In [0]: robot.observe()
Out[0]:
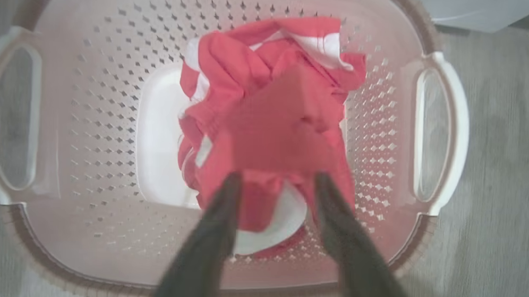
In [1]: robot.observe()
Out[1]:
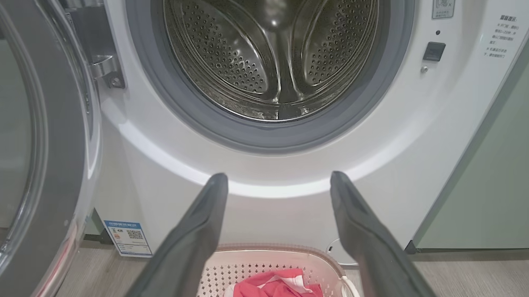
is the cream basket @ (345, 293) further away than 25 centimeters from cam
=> yes
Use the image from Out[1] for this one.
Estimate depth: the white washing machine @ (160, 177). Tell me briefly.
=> Somewhere near 43.7 centimeters.
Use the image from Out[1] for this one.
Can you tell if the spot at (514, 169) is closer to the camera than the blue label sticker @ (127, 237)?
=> yes
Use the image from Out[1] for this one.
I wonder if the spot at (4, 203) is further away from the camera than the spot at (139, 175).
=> no
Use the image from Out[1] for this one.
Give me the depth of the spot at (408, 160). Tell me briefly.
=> It's about 38.8 centimeters away.
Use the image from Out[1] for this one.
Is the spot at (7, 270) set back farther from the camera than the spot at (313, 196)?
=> no
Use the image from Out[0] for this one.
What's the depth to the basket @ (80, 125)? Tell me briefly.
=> Close to 26.6 centimeters.
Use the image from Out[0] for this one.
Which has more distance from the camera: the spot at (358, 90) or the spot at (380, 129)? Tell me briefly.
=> It would be the spot at (358, 90).
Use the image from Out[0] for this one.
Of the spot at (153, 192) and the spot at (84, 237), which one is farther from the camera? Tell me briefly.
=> The spot at (153, 192), it's more distant.
